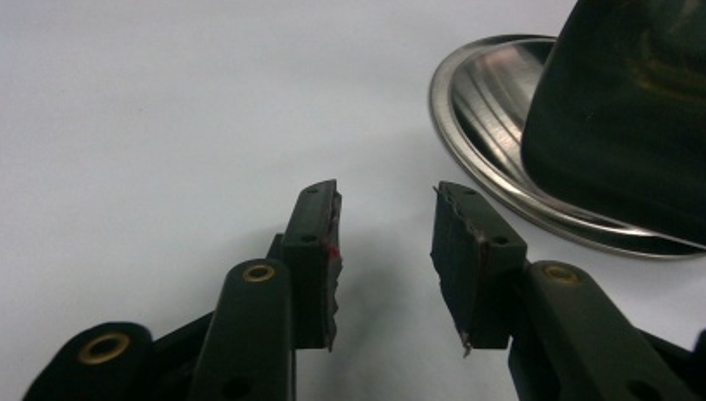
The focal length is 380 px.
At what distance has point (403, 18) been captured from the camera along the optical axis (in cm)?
22.2

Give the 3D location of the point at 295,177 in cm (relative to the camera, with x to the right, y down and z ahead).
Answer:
(-2.1, -0.8, 14.0)

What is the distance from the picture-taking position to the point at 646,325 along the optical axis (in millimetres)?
117

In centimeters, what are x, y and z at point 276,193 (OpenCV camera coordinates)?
(-2.7, -0.2, 13.5)

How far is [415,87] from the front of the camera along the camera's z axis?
0.592ft

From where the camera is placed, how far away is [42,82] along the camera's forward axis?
16.0 centimetres

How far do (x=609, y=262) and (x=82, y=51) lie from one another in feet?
0.79

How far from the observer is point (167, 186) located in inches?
5.20

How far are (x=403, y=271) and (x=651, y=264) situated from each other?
8.9 cm

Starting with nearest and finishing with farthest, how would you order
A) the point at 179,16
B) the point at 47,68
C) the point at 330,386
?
the point at 330,386 < the point at 47,68 < the point at 179,16

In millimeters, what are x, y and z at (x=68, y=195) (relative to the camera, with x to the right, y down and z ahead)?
(-97, -2, 127)

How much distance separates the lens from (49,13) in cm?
19.2

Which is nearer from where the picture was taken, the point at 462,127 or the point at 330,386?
the point at 330,386

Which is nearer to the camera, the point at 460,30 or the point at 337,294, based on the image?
the point at 337,294

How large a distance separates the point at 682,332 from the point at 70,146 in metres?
0.22

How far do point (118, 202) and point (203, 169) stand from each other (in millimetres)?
30

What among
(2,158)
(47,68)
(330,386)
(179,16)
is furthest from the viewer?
(179,16)

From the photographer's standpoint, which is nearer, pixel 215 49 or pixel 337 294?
pixel 337 294

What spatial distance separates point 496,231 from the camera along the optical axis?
0.08 metres

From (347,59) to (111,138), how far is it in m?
0.11

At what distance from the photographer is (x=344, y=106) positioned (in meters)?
0.17

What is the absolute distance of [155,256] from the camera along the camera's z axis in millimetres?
116

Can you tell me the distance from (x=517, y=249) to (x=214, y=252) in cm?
8.9
